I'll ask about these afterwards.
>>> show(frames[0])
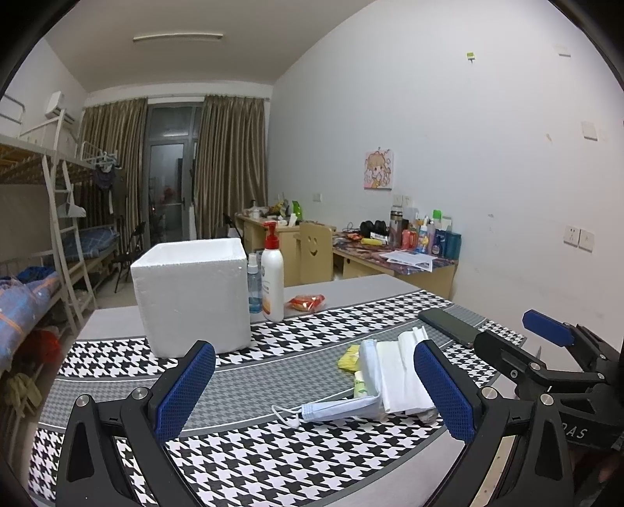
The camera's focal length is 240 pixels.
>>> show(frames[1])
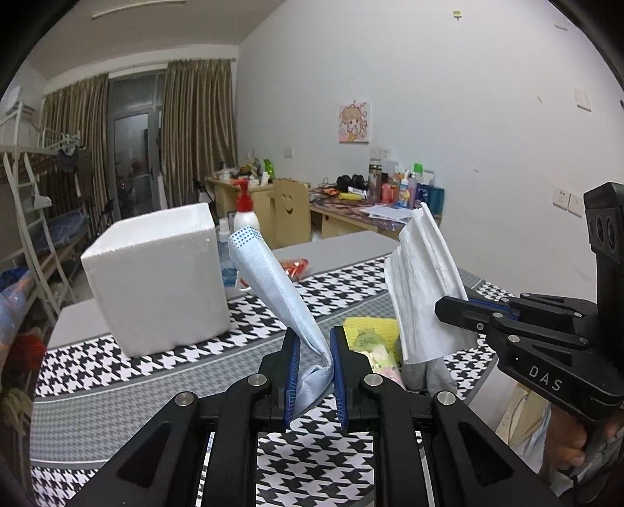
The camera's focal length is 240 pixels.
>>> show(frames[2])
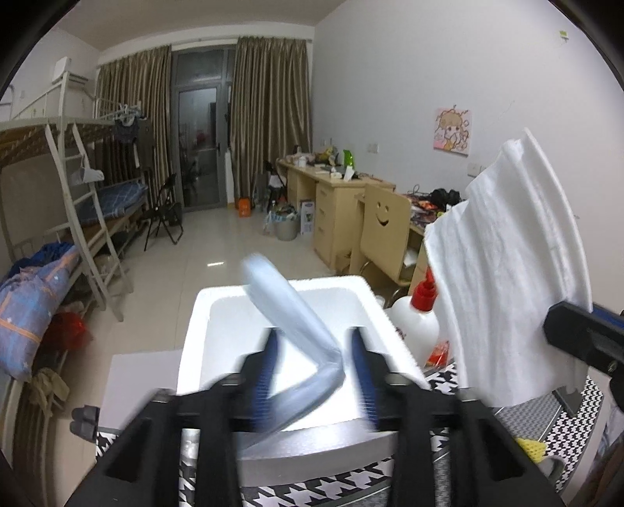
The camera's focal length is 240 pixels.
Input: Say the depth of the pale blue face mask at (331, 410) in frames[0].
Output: 22.0cm
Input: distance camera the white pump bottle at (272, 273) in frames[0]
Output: 44.1cm
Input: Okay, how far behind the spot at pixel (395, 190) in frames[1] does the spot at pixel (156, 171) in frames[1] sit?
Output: 159.1cm
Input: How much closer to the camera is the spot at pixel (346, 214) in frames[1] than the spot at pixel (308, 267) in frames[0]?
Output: 50.6cm
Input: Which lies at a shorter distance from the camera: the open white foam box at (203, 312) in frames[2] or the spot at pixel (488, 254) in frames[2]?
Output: The spot at pixel (488, 254) in frames[2]
